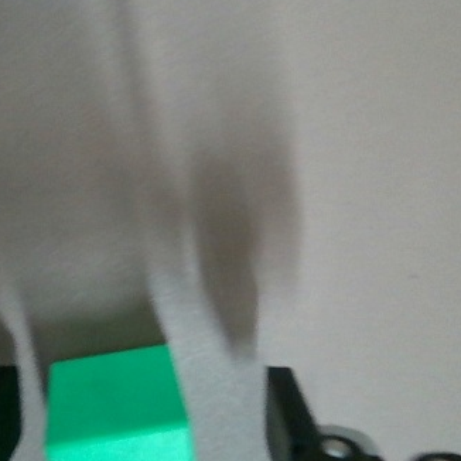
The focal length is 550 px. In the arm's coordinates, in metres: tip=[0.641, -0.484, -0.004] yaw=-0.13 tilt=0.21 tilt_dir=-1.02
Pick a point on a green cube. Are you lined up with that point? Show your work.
Green cube: pixel (116, 441)
Spot straight below the gripper: (143, 412)
Offset right in the image: about -0.008 m
Offset up in the image: about 0.017 m (as if seen from straight overhead; perspective puts the point's pixel below the landing spot)
Image right, in the arm's axes = (cos(yaw), sin(yaw)) = (cos(-0.13), sin(-0.13)) = (0.992, -0.130)
Image up, in the arm's axes = (-sin(yaw), cos(yaw)) = (0.130, 0.992)
Move = offset right * image right + offset up * image up = -0.008 * (0.992, -0.130) + 0.017 * (0.130, 0.992) = (-0.006, 0.018) m
Target = tip + move = (0.641, -0.484) + (-0.006, 0.018) = (0.635, -0.466) m
Distance to move = sqrt((-0.006)^2 + 0.018^2) = 0.019 m
Lined up (within 0.02 m)? 0.019 < 0.02, so yes
